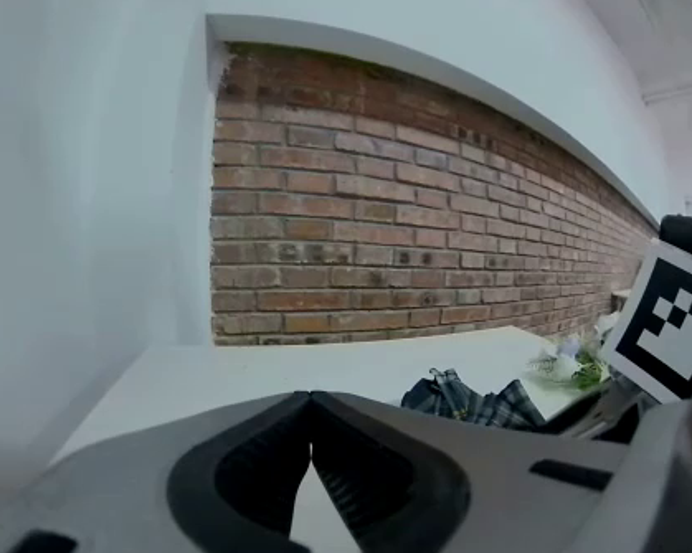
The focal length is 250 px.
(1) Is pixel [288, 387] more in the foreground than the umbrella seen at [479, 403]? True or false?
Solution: False.
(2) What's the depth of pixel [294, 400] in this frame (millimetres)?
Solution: Around 96 mm.
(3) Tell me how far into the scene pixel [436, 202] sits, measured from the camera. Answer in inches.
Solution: Around 28.6 in.
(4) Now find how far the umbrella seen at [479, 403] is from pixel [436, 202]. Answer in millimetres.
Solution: Around 651 mm.
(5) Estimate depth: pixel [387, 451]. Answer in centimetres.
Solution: Around 6.5 cm.
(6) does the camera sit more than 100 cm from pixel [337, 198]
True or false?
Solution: False.
